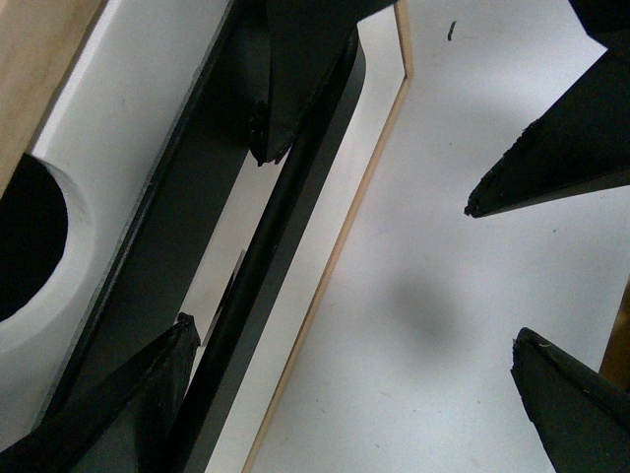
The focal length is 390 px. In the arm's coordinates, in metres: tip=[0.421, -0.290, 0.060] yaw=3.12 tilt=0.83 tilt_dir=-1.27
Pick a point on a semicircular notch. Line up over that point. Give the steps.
Semicircular notch: at (30, 236)
Spot straight below the gripper: (404, 337)
Gap right in the picture ≈ -0.066 m
Gap up in the picture ≈ 0.018 m
Picture right, in the arm's axes = (cos(yaw), sin(yaw)) = (cos(3.12), sin(3.12)) = (-1.000, 0.022)
Picture up, in the arm's axes = (-sin(yaw), cos(yaw)) = (-0.022, -1.000)
Move = gap right * picture right + gap up * picture up = -0.066 * (-1.000, 0.022) + 0.018 * (-0.022, -1.000) = (0.066, -0.019) m
New position = tip + move = (0.421, -0.290) + (0.066, -0.019) = (0.487, -0.309) m
Length of the move = sqrt(0.066^2 + (-0.019)^2) = 0.069 m
Already lined up (within 0.02 m)? 0.069 >= 0.02, so no
